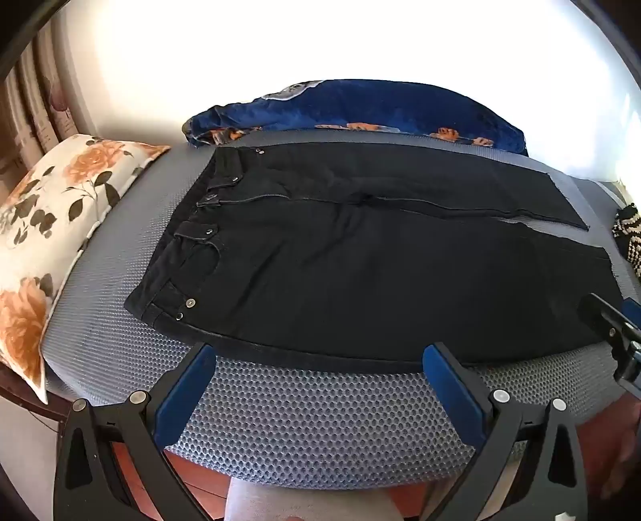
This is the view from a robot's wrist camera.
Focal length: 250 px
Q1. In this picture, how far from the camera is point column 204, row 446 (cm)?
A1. 14.9 cm, roughly.

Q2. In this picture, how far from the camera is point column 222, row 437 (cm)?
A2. 15.6 cm, roughly.

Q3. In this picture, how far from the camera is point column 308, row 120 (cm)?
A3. 44.3 cm, roughly.

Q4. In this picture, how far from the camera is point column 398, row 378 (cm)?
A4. 18.3 cm, roughly.

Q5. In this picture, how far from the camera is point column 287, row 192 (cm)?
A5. 29.5 cm, roughly.

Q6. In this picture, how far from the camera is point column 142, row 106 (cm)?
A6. 48.0 cm, roughly.

